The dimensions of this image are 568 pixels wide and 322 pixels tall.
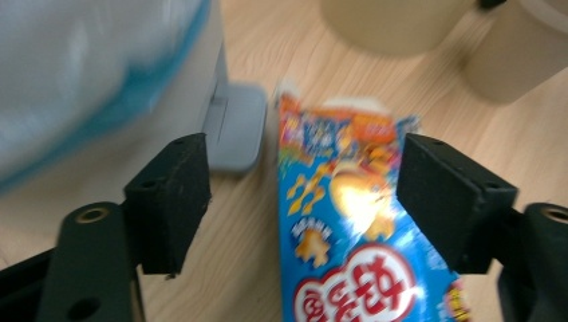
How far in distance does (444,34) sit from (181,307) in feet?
1.005

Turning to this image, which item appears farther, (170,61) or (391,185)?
(391,185)

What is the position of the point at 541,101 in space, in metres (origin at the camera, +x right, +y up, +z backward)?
(0.233, 0.054, -0.261)

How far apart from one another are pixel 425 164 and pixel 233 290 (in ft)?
0.461

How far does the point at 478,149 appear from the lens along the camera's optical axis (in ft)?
0.769

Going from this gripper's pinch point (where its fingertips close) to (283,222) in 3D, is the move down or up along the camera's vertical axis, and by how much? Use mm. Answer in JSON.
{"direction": "down", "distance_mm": 34}

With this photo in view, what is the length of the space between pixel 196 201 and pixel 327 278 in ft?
0.327

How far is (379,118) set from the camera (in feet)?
0.700

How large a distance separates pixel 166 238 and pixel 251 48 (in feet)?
0.757

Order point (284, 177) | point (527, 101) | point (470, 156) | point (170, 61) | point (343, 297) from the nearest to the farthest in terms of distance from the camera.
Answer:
point (170, 61) < point (343, 297) < point (284, 177) < point (470, 156) < point (527, 101)

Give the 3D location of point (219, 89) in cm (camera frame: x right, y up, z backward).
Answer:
(-4.6, 5.1, -20.6)

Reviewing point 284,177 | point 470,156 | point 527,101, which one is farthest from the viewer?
point 527,101

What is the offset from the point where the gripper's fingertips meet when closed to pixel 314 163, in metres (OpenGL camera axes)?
(0.009, 0.001, -0.075)

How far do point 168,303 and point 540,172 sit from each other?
0.949ft

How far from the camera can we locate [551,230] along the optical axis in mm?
62

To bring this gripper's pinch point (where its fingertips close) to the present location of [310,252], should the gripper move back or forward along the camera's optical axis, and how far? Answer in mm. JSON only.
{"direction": "forward", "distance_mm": 54}

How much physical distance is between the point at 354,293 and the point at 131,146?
0.132m

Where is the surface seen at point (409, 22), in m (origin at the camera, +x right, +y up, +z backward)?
(0.101, 0.112, -0.233)

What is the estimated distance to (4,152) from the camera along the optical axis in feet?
0.190

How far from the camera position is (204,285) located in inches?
7.11

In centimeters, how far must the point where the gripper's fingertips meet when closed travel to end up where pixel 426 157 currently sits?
4.1

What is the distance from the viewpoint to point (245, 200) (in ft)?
0.675

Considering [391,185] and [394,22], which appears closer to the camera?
[391,185]

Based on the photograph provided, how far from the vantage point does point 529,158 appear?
233 mm

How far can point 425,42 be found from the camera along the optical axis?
0.259m

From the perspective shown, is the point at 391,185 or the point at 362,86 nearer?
the point at 391,185

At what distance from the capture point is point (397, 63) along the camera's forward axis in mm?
271
